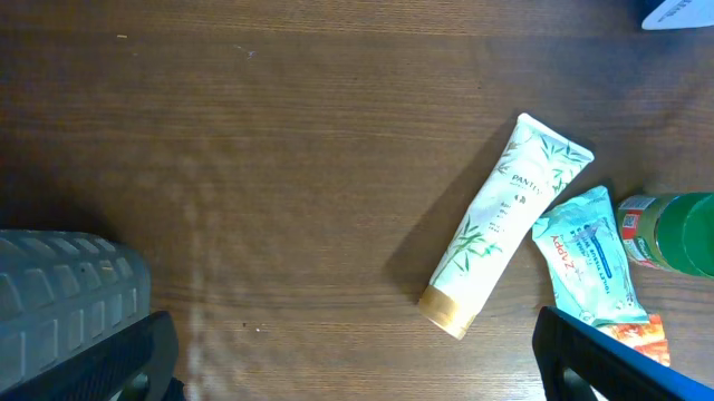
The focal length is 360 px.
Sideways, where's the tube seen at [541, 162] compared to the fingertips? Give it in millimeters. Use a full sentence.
With respect to the gripper tips, the lateral displacement of the tube seen at [541, 162] is 167 millimeters to the right.
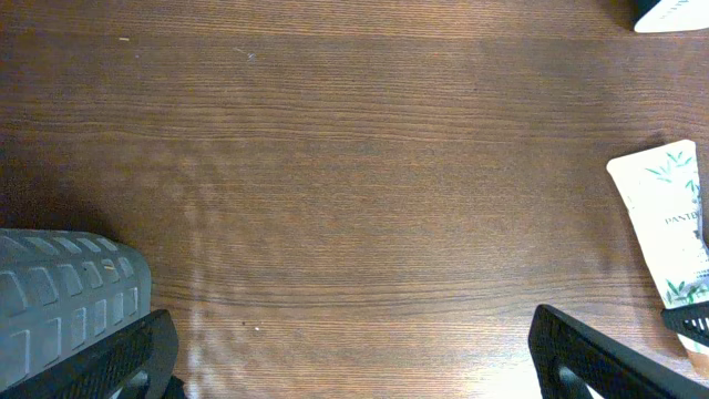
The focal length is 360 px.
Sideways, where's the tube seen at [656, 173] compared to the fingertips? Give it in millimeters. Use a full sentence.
With respect to the gripper tips, the lateral displacement of the tube seen at [656, 173] is 301 millimeters to the right.
